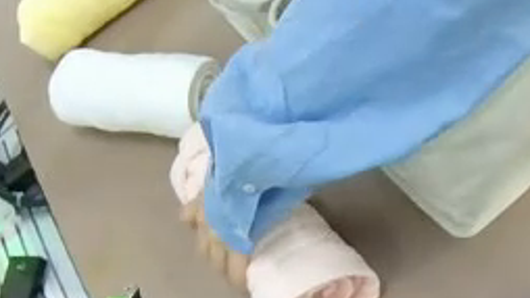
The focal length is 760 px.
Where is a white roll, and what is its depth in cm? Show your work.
Location: (117, 92)
Edge pixels: (127, 130), (136, 56)
Apparent span = √((136 - 127)² + (130 - 56)²) = 75 px
True span ≈ 7.8 cm
Distance = focal length × true span / apparent span = 760 × 7.8 / 75 = 79.0 cm
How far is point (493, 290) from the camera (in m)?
0.574
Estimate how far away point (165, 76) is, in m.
0.731
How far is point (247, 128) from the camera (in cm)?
45.5
